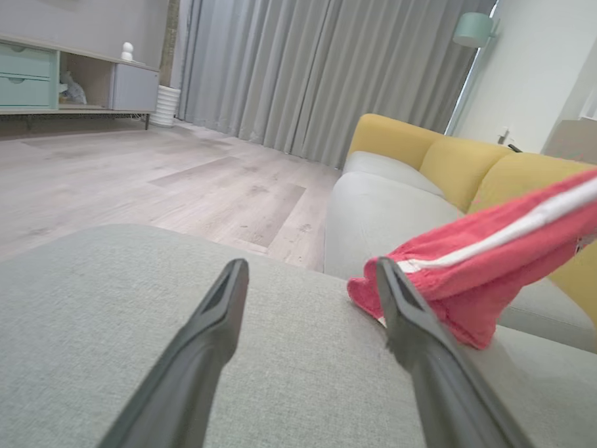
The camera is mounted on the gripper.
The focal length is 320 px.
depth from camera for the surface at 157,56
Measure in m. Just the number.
3.09
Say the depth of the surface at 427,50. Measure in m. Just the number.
3.29
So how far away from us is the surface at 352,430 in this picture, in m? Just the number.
0.22
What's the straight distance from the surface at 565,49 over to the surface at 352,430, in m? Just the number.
2.36
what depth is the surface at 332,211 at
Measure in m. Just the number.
1.26
